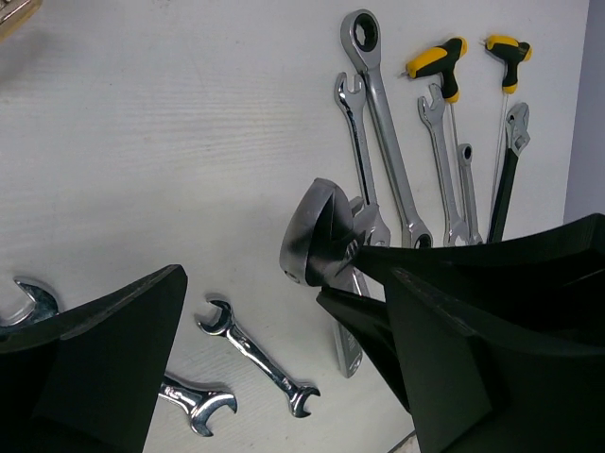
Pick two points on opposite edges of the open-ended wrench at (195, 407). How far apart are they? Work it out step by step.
Physical size ≈ 2.7 cm
Opposite edges: (190, 427), (201, 389)
Size in the image = √((201 − 190)² + (427 − 389)²) = 40 px
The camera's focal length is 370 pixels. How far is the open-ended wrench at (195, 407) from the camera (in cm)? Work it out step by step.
Distance = focal length × physical size ÷ size in the image = 370 × 2.7 ÷ 40 = 25.0 cm
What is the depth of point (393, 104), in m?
0.311
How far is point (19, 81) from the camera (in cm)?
16.4
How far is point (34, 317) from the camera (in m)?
0.182
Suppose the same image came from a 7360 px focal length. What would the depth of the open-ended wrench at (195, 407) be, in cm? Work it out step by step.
Distance = focal length × physical size ÷ size in the image = 7360 × 2.7 ÷ 40 = 496.8 cm
